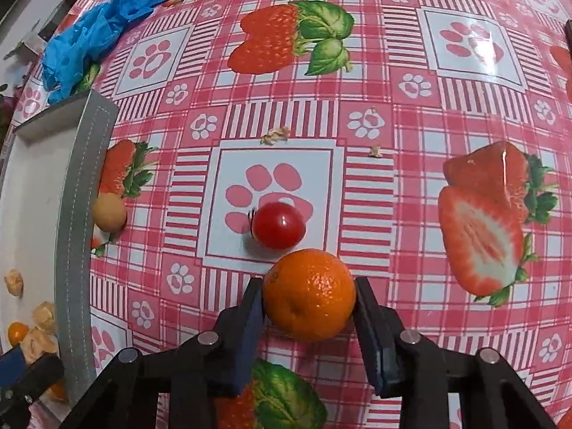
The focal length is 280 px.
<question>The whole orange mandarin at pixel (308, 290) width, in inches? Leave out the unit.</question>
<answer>1.4</answer>
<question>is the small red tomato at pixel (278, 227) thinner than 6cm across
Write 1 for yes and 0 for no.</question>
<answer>1</answer>
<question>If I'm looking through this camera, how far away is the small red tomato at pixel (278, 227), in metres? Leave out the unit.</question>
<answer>0.122</answer>
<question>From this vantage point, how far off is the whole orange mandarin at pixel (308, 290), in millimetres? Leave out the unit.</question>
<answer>99</answer>
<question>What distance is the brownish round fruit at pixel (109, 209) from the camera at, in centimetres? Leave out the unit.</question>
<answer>14.1</answer>
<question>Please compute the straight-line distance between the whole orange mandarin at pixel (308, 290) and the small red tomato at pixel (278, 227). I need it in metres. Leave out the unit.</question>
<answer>0.034</answer>
